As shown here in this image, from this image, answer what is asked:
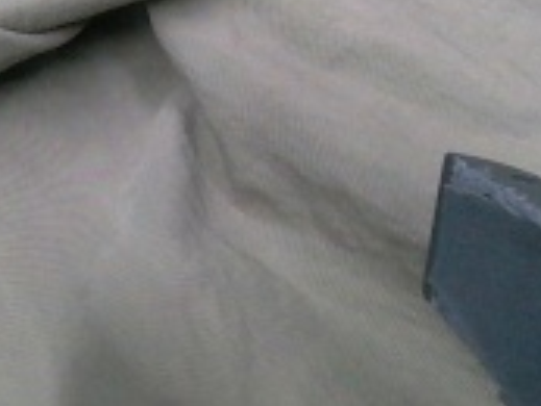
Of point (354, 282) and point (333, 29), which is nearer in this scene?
point (354, 282)

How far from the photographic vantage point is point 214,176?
0.154 metres

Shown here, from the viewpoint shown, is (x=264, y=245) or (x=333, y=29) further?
(x=333, y=29)

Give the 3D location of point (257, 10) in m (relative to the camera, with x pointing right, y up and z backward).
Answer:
(-0.003, 0.048, -0.171)

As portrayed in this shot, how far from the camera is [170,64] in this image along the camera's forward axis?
0.556 feet

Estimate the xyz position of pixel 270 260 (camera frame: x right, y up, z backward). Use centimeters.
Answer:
(-0.1, -1.2, -14.5)

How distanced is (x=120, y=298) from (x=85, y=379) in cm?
1.8

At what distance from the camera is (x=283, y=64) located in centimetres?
16.8

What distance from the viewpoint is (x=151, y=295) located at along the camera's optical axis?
0.141 metres

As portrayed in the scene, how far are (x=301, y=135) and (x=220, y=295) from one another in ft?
0.139

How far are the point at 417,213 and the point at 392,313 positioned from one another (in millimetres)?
23

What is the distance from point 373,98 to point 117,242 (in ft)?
0.223

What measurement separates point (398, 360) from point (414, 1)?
9.3cm

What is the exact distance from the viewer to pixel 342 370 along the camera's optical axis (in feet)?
0.442

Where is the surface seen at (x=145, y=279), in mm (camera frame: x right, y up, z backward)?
(-26, -16, -142)

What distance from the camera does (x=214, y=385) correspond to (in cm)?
13.2

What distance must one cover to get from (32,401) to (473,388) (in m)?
0.081

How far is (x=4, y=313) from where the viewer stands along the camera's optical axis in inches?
5.41

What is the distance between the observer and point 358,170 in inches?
6.13

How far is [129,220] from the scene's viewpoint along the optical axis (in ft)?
0.488
